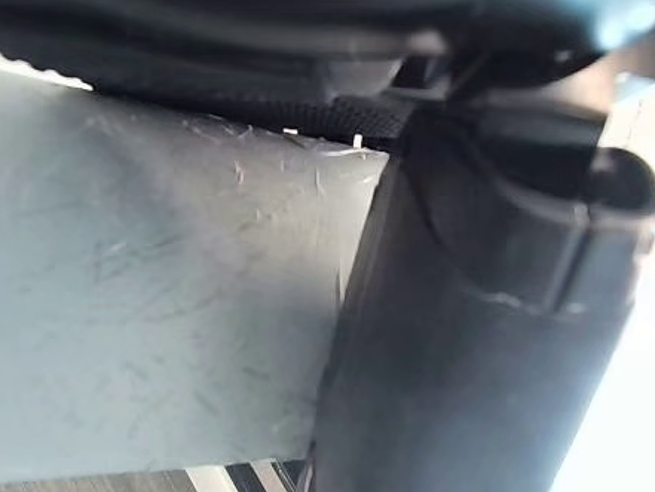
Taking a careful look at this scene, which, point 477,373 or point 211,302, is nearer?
point 477,373

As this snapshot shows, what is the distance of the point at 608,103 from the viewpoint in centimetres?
5.7

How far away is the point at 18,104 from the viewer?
76 mm

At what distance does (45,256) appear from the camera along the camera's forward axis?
0.07m

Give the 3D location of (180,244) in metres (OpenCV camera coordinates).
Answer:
(-0.025, 0.000, 0.078)

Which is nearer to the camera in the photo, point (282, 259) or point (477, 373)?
point (477, 373)

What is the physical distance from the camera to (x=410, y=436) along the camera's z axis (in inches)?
2.48

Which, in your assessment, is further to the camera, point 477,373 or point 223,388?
point 223,388

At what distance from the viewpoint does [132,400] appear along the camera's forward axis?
7.7 centimetres

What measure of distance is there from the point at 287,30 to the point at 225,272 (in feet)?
0.14

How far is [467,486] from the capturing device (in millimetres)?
64

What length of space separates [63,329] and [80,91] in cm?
4.1

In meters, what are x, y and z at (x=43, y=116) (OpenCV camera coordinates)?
(-0.047, -0.022, 0.076)

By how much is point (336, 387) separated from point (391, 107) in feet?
0.15

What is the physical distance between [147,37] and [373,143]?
0.05 m

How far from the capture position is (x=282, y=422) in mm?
83

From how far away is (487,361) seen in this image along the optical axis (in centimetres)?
5.7

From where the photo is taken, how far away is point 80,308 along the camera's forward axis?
74mm

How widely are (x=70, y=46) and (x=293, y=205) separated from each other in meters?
0.04

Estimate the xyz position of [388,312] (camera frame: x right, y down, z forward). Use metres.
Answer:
(0.008, 0.009, 0.062)

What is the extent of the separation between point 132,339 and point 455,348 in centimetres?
5.2
